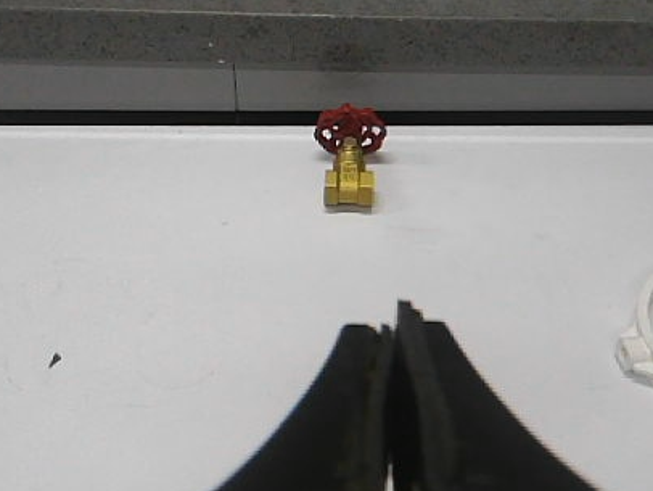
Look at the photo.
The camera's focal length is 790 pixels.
depth from camera for the spot at pixel (296, 147)
I need it in meters.
roughly 0.599 m
What distance separates the spot at pixel (648, 152) from the camera (meters)?
roughly 0.591 m
The spot at pixel (583, 155) is how far from the camera (meters)?
roughly 0.588 m
